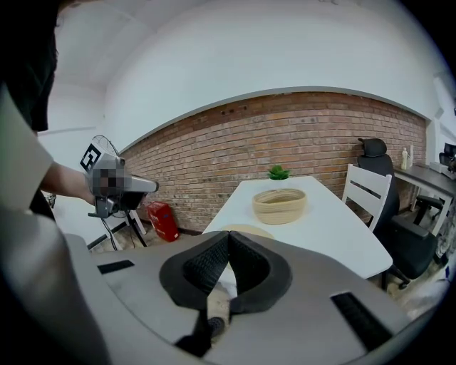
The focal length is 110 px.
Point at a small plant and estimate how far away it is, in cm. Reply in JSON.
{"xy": [278, 173], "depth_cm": 55.2}
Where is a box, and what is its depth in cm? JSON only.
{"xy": [279, 204], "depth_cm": 35.1}
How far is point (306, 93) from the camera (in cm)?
63.0
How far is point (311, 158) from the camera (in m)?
0.767
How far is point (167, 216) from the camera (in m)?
1.306
